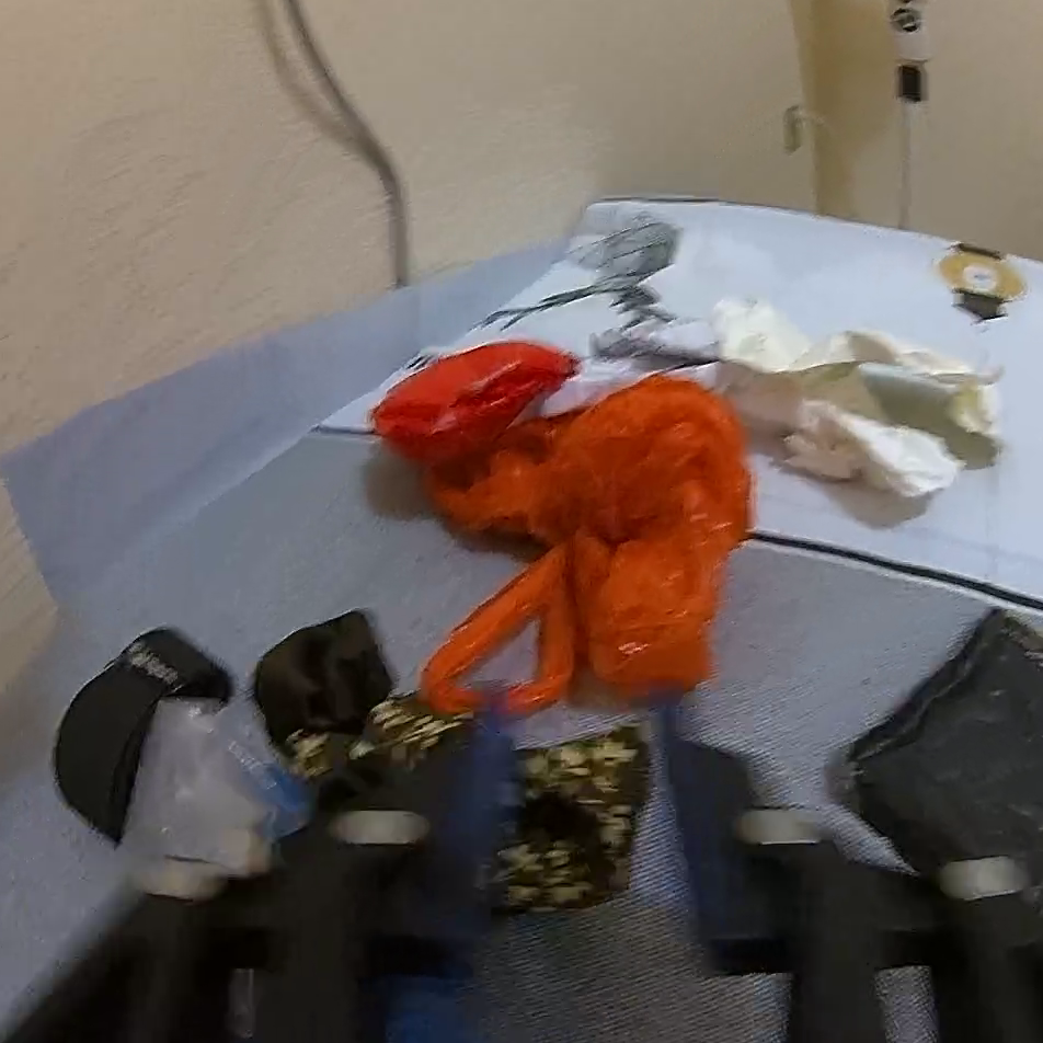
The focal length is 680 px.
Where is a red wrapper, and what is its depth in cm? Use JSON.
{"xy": [469, 391], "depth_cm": 21.4}
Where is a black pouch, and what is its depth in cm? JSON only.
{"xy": [1006, 763], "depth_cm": 13.5}
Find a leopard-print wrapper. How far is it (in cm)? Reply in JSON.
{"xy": [568, 809], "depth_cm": 10.6}
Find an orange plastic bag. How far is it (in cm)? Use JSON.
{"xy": [621, 499], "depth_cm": 17.9}
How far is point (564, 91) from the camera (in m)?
0.411
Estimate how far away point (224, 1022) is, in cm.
5.5
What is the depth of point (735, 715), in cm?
16.5
